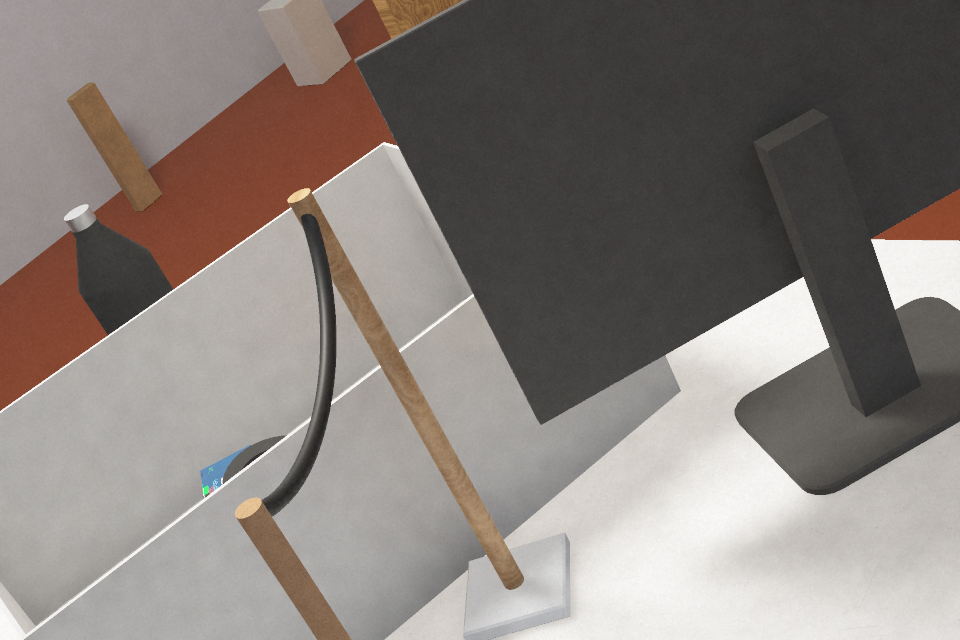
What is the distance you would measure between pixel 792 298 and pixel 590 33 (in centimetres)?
48.6

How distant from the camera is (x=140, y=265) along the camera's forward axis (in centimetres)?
161.7

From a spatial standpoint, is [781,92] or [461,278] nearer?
[781,92]

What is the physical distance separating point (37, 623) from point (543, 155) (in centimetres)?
80.7

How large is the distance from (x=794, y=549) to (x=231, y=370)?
68.1cm

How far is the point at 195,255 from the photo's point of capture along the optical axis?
3.89 m

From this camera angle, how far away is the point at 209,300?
1583 millimetres

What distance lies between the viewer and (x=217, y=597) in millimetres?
1216

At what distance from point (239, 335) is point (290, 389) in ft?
0.30

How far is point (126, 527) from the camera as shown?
159.3 centimetres

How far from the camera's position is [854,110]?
46.51 inches

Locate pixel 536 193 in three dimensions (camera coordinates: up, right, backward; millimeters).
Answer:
(95, 43, -1131)

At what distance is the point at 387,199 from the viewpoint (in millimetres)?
1669

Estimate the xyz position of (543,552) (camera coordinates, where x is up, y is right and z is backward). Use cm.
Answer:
(-20.1, 5.5, -129.6)

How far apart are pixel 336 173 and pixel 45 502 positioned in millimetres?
2477

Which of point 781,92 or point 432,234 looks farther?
point 432,234

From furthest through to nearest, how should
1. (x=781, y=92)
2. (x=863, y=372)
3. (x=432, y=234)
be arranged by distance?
(x=432, y=234)
(x=863, y=372)
(x=781, y=92)

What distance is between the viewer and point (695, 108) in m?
1.14

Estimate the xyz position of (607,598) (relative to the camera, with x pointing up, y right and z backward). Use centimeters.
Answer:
(-23.0, 10.5, -123.8)

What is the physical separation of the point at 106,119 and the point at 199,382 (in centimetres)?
280.2

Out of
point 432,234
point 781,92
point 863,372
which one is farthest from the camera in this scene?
point 432,234

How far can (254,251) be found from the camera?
1.60m

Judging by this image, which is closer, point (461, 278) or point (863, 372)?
point (863, 372)
